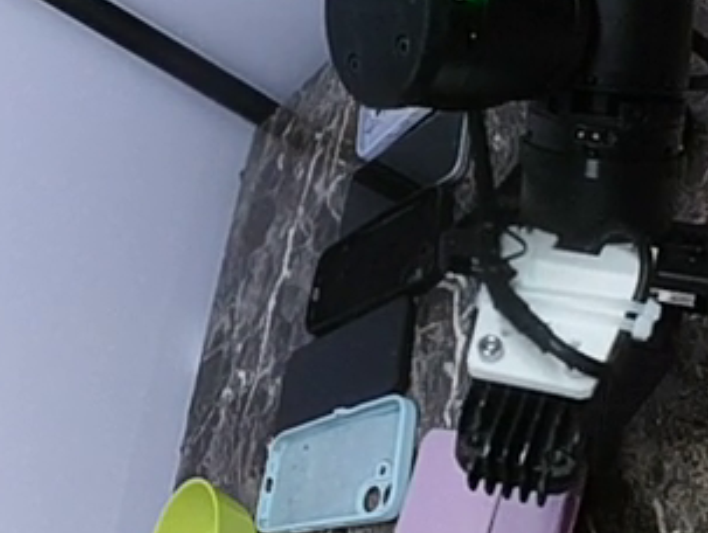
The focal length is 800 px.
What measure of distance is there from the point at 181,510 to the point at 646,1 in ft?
1.591

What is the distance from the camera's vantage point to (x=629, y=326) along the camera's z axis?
0.742 feet

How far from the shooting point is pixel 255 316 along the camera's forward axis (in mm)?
715

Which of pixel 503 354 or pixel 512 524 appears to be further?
pixel 512 524

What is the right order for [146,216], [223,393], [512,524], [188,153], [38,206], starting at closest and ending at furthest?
[512,524]
[223,393]
[38,206]
[146,216]
[188,153]

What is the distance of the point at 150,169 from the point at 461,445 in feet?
2.422

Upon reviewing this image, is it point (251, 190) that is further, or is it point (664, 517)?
point (251, 190)

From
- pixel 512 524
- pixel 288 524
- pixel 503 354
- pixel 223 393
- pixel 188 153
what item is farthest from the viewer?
pixel 188 153

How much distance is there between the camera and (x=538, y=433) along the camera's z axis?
0.687ft

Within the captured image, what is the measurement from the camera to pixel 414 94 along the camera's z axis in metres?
0.209

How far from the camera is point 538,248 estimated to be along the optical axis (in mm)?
264

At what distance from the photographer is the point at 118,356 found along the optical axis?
0.772 m

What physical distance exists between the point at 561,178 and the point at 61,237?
645 millimetres

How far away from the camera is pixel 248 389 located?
0.663 metres

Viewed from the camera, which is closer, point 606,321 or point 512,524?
point 606,321

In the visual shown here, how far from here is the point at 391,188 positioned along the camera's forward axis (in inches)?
23.52

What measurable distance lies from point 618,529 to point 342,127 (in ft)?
1.649

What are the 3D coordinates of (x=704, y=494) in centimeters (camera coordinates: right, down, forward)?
(13.6, 9.2, 28.6)

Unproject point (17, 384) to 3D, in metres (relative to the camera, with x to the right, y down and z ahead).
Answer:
(-0.311, 0.113, 0.697)

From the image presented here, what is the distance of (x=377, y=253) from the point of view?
0.568 meters

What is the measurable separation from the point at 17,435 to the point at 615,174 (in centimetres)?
60.6

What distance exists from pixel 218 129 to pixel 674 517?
0.793 m

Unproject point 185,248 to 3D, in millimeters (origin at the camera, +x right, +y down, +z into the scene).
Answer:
(-186, -18, 877)
